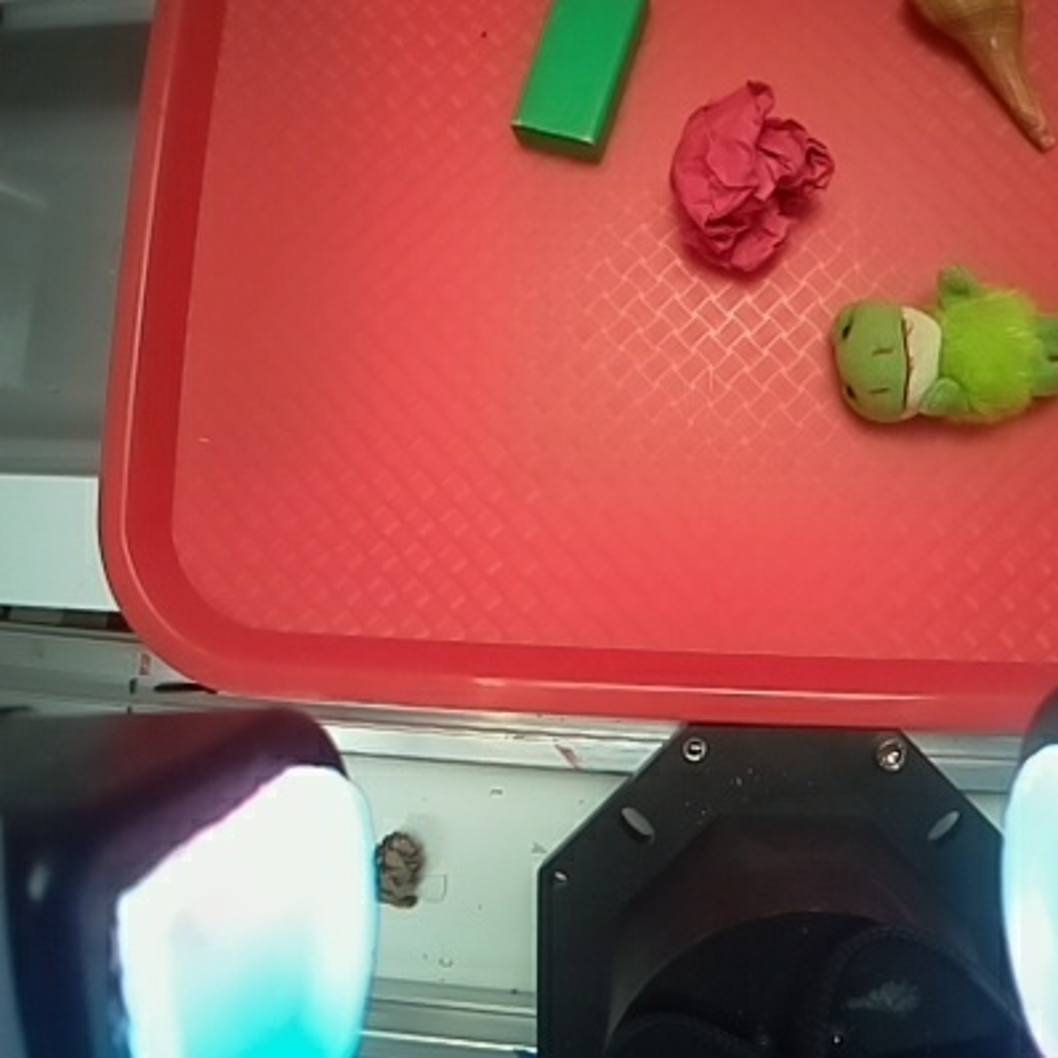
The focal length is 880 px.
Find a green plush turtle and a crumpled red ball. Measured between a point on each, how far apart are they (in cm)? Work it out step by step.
Green plush turtle: at (955, 357), depth ≈ 25.1 cm
Crumpled red ball: at (748, 179), depth ≈ 25.1 cm
Offset across the image ≈ 7.9 cm
Depth offset = 25.1 - 25.1 = 0.0 cm
Straight-line distance = sqrt(offset across the image^2 + depth offset^2) = sqrt(7.9^2 + 0.0^2) = 7.9 cm
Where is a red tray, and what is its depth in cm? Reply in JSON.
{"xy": [386, 546], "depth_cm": 28.2}
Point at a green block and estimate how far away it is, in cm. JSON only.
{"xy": [583, 57], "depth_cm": 27.9}
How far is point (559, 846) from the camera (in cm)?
26.2
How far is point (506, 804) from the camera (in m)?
0.274
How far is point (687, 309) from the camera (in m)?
0.285
